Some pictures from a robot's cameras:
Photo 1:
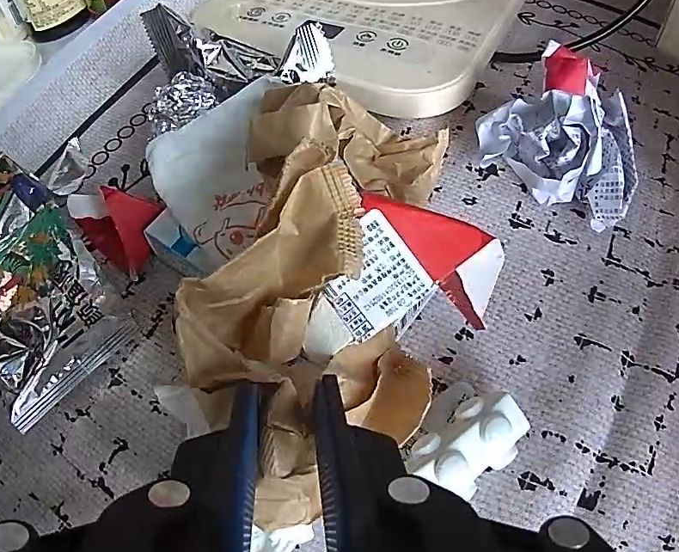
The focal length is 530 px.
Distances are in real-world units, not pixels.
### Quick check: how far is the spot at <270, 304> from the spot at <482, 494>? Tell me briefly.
I get 9.8 cm.

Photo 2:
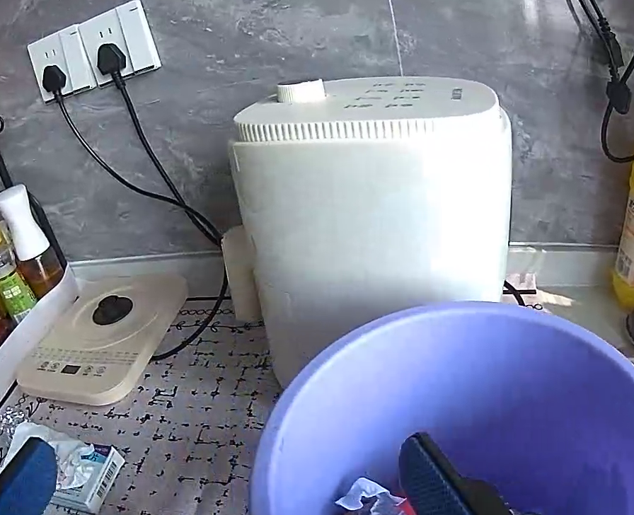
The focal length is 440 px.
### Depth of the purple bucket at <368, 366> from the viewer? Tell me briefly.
That's 22.0 cm.

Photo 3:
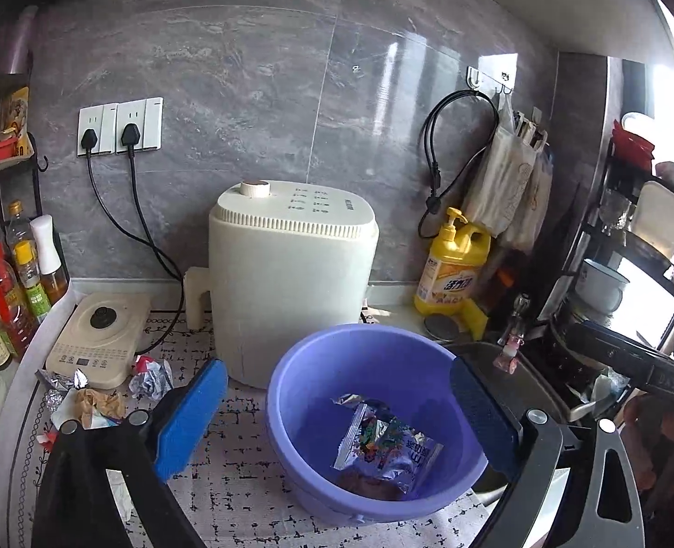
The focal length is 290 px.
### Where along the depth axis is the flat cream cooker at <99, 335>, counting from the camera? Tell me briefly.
Approximately 34.4 cm.

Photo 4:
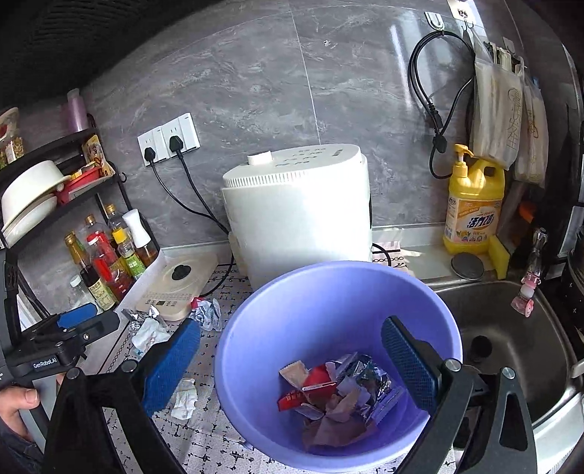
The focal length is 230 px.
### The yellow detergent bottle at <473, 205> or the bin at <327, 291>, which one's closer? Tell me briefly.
The bin is closest.

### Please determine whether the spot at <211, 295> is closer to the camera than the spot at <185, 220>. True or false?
True.

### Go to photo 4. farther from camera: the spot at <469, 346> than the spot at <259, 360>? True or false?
True.

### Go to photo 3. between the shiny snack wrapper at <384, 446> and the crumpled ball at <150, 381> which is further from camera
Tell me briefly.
That's the crumpled ball.

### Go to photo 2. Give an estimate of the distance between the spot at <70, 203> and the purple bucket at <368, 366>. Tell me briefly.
roughly 51.5 cm

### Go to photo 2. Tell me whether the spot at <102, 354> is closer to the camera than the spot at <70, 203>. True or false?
True.

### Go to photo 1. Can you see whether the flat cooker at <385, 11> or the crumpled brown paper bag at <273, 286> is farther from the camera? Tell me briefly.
The flat cooker sits farther back.

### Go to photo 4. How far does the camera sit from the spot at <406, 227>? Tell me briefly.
About 48.6 cm.

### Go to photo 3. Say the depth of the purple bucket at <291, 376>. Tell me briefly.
Maybe 23.3 cm.

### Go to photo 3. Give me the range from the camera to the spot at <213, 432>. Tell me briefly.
29.9 cm from the camera.

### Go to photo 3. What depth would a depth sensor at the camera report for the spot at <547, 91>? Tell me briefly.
That's 46.8 cm.

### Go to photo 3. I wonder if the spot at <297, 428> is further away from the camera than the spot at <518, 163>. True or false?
False.

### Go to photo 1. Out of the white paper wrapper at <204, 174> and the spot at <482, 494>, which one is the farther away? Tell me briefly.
My answer is the white paper wrapper at <204, 174>.

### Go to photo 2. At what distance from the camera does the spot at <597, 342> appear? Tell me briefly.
Its depth is about 19.0 cm.

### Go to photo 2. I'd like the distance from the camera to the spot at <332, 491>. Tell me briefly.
I'd estimate 22.5 cm.

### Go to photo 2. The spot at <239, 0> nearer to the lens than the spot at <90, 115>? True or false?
True.

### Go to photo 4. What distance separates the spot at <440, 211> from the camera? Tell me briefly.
It's 45.4 cm away.

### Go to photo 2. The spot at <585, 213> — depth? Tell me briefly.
It's about 46.3 cm away.

